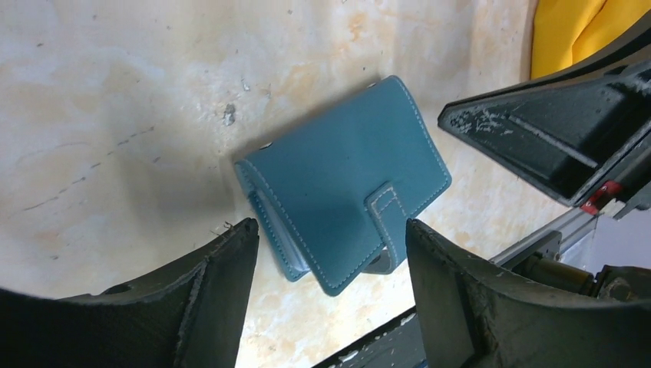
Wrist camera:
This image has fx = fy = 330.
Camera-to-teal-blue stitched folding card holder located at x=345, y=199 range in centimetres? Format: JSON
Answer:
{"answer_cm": 15.9}
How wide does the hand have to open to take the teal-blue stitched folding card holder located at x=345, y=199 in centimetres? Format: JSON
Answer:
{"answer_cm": 10.7}
